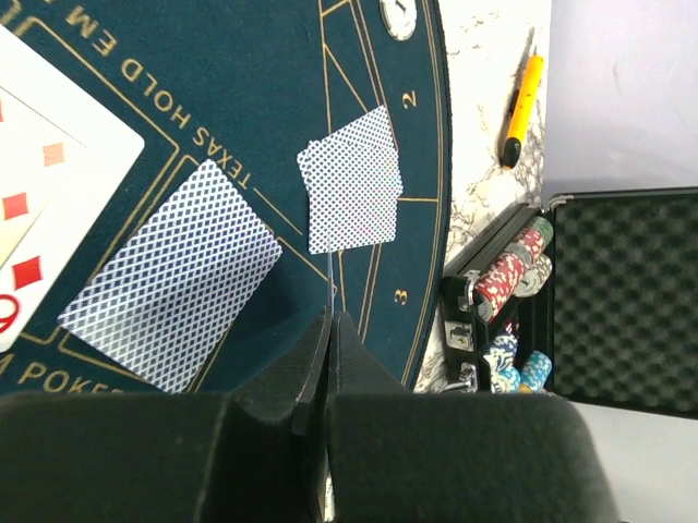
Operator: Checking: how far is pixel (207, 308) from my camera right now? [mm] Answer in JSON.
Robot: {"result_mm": 195}
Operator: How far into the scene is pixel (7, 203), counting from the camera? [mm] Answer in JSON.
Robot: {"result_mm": 133}
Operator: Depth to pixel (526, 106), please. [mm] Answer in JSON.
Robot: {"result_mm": 443}
